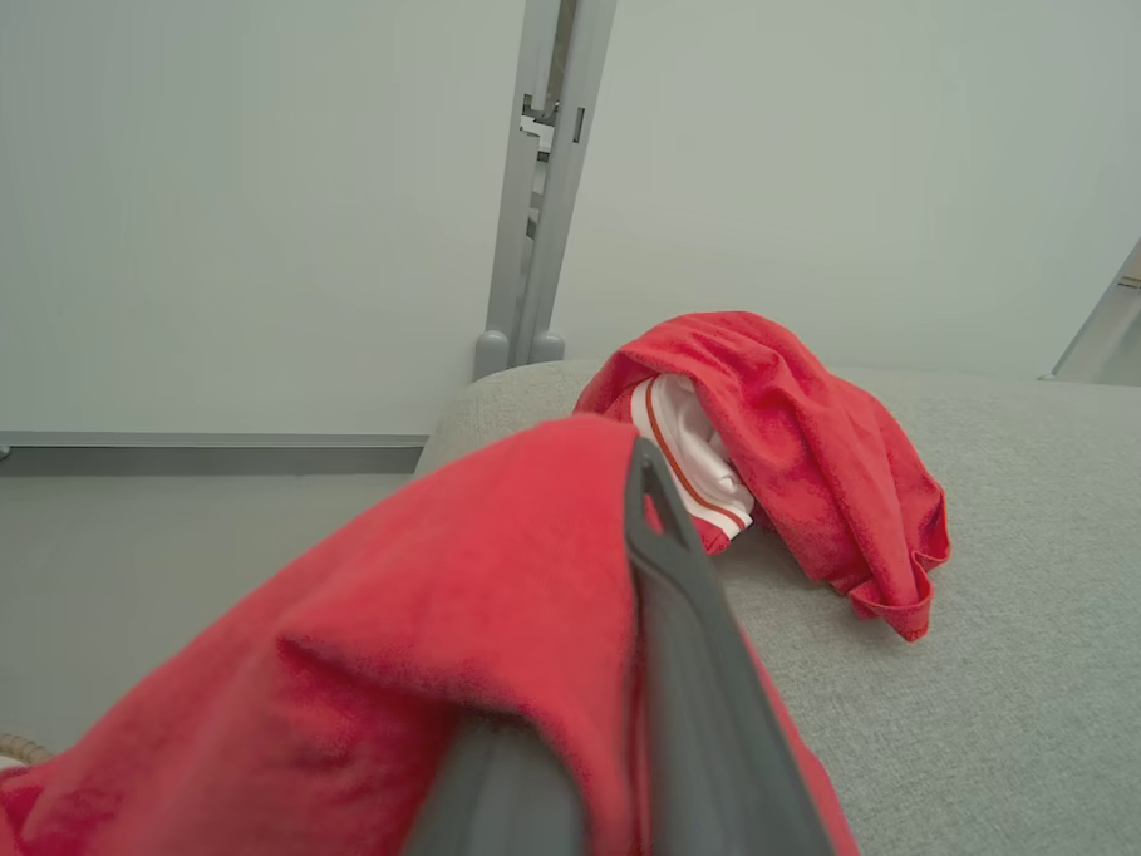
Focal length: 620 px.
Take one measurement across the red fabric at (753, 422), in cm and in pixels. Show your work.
Real size ≈ 21.0 cm
Edges: (637, 339), (944, 559)
Apparent size = √((944 - 637)² + (559 - 339)²) = 378 px
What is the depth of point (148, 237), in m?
0.625
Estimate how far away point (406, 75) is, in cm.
60.2
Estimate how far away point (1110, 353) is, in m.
2.233
